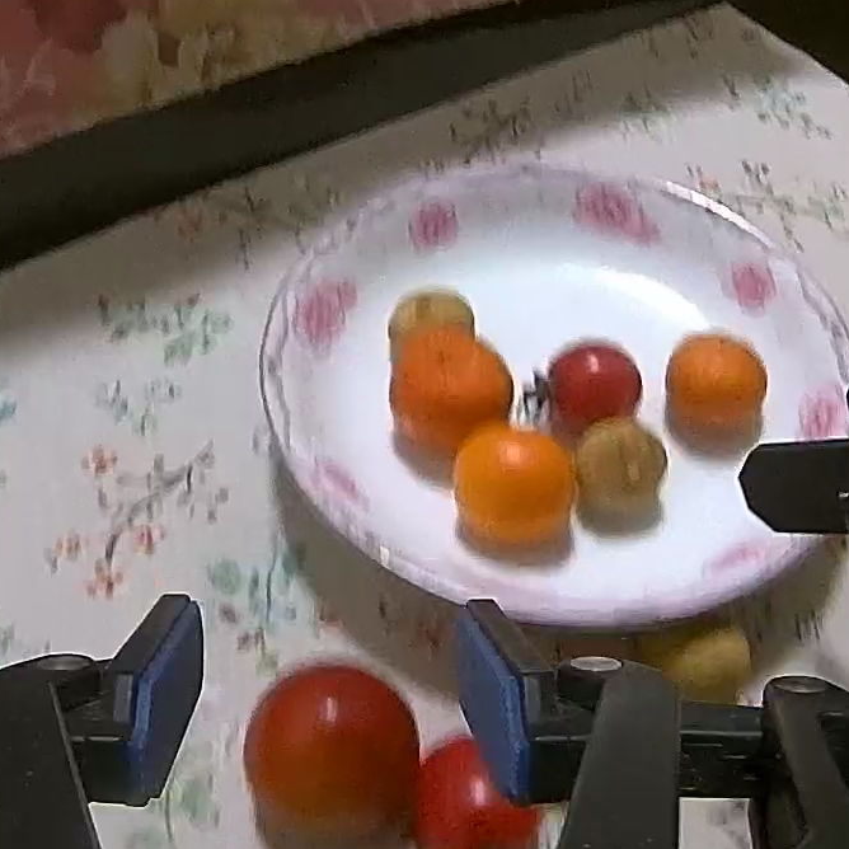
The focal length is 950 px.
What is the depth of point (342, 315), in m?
0.309
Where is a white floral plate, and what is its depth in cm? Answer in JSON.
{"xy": [781, 558], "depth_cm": 21.9}
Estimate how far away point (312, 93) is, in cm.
36.9
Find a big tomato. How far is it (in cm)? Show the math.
Location: (329, 747)
Edge pixels: (243, 744), (420, 758)
Size in pixels = √((420 − 243)² + (758 − 744)²) = 178 px
True size ≈ 4.0 cm
Depth = focal length × true size / size in pixels = 950 × 4.0 / 178 = 21.3 cm
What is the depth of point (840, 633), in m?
0.241
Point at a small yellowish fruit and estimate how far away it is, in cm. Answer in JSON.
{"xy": [698, 651], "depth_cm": 22.0}
